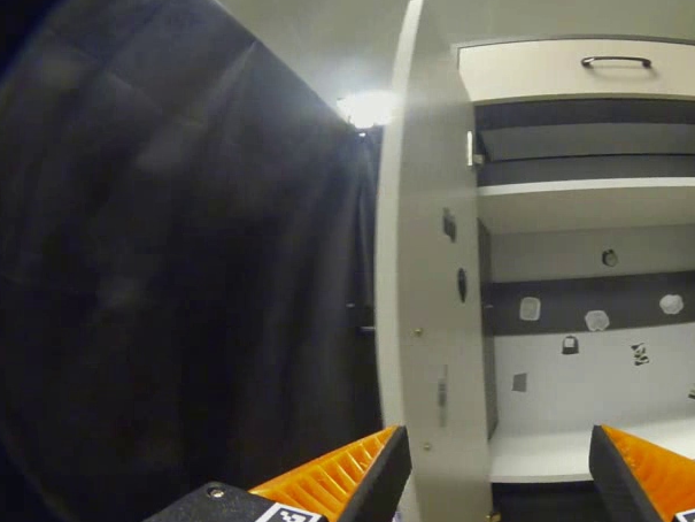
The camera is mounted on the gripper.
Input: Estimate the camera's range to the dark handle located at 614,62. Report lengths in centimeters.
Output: 37.4 cm
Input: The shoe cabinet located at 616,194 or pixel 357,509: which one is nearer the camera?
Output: pixel 357,509
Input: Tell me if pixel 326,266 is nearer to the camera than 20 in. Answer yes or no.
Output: no
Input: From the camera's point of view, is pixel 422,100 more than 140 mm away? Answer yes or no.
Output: yes
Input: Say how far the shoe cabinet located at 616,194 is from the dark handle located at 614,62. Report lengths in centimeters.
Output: 25.3 cm
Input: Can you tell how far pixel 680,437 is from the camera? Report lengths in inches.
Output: 13.4 in
